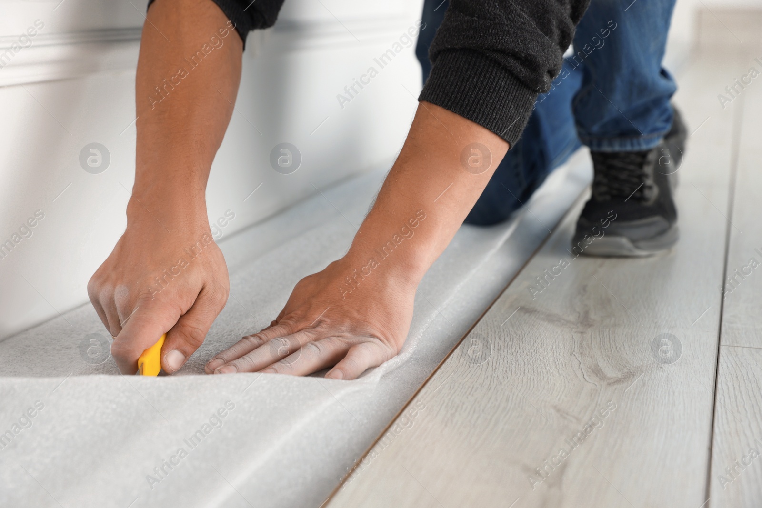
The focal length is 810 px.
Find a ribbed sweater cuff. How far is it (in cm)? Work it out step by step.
Location: (479, 92)
Edges: (432, 66), (528, 118)
Size in the image = √((528 − 432)² + (118 − 66)²) = 109 px
Physical size ≈ 9.1 cm
Depth = focal length × physical size / size in the image = 810 × 9.1 / 109 = 67.6 cm
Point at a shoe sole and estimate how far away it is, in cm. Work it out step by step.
Location: (632, 247)
Edges: (582, 251), (679, 237)
Size in the image = √((679 − 582)² + (251 − 237)²) = 98 px
Physical size ≈ 11.1 cm
Depth = focal length × physical size / size in the image = 810 × 11.1 / 98 = 91.7 cm
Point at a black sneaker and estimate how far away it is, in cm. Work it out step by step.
Location: (632, 199)
Edges: (599, 254), (681, 119)
Size in the image = √((681 − 599)² + (254 − 119)²) = 158 px
Physical size ≈ 18.6 cm
Depth = focal length × physical size / size in the image = 810 × 18.6 / 158 = 95.4 cm
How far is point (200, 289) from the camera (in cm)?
64.8
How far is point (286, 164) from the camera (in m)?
1.061
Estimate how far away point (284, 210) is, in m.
1.083
